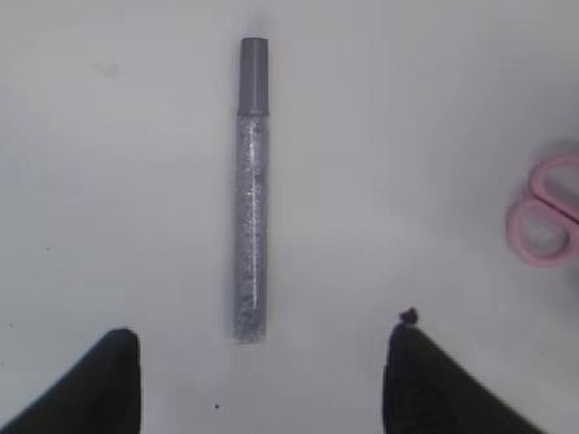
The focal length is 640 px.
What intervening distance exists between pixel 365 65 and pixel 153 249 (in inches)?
4.79

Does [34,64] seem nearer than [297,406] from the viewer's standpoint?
Yes

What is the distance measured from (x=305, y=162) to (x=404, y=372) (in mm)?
180

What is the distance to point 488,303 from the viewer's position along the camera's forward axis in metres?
0.29

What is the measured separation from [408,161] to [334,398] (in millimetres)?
110

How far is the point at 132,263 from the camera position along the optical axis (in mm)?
270

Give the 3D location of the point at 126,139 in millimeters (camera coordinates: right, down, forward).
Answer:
(-69, -33, 266)

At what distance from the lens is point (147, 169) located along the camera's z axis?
0.27 meters

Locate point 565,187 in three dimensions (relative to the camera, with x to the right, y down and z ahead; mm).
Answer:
(123, -13, 295)

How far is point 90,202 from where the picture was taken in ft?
0.87

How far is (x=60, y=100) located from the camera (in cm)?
26.1

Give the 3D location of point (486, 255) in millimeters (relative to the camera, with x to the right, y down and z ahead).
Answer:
(88, 17, 293)

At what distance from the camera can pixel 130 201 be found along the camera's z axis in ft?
0.88

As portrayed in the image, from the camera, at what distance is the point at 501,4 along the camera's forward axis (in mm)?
286

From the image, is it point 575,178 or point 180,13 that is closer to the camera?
point 180,13

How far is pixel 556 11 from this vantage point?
29.0 cm

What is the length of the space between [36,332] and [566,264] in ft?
0.77

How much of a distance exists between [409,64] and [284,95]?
5.7cm

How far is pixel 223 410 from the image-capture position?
0.28 meters

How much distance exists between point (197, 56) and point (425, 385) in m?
0.20

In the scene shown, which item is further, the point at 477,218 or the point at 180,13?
the point at 477,218
